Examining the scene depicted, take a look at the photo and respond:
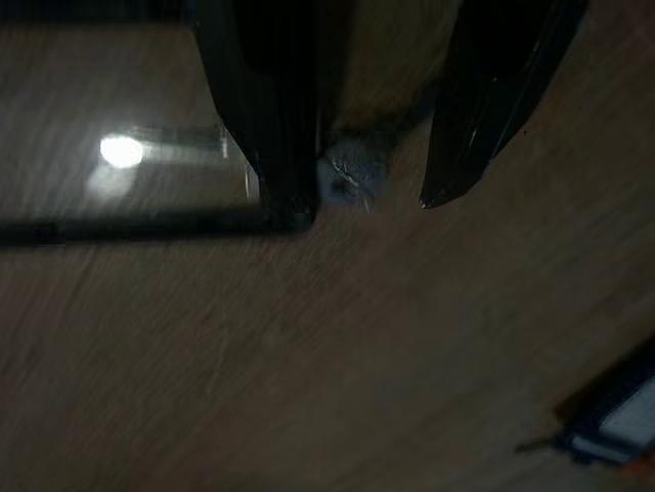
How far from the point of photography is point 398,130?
0.351 ft

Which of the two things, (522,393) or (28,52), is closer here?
(28,52)

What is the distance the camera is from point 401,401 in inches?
7.77

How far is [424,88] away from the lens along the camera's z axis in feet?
0.336

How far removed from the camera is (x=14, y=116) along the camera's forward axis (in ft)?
0.318

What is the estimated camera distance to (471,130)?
71 mm

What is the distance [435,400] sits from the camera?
201 mm

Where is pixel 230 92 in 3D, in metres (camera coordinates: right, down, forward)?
(-0.016, -0.026, 0.066)

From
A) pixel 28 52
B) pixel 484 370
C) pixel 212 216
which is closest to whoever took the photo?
pixel 28 52

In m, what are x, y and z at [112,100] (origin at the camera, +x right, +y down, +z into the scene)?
(-0.052, -0.037, 0.097)

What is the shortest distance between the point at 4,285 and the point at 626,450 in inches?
12.65

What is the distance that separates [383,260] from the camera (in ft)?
0.462

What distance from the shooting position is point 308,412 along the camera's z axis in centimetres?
19.4

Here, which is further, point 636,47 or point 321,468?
point 321,468

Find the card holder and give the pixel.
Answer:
(613, 420)

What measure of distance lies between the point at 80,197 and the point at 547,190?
14.2 cm

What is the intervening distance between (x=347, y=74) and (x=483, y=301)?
0.350 ft

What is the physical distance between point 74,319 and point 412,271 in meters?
0.120
